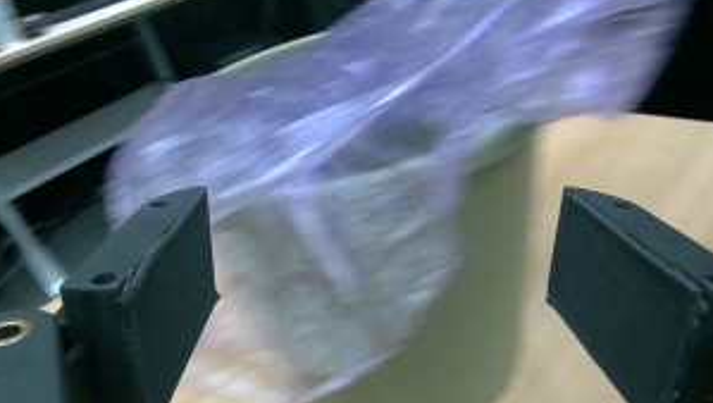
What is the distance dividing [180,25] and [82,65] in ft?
1.499

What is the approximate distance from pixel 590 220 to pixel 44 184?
7.477 ft

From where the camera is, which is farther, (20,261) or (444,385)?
(20,261)

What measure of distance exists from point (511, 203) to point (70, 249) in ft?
6.511

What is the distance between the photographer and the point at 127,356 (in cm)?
7.1

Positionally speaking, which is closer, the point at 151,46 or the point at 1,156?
the point at 1,156

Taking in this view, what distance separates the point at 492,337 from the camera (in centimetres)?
28.1

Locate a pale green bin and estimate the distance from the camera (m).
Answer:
[456,332], 0.256 m

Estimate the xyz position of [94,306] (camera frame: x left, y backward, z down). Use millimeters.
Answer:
(36, -69, 14)

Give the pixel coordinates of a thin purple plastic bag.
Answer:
(397, 132)

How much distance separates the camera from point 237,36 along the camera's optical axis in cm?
224.4

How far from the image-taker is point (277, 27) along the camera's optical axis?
6.932 feet

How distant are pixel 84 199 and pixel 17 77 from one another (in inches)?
21.37

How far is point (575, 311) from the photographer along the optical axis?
0.099 meters

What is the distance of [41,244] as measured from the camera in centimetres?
192.2

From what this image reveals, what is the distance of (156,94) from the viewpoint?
2139 mm

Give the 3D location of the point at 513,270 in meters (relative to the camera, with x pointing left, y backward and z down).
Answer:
(-0.083, -0.273, 0.036)

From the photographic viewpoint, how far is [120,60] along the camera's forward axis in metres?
2.101
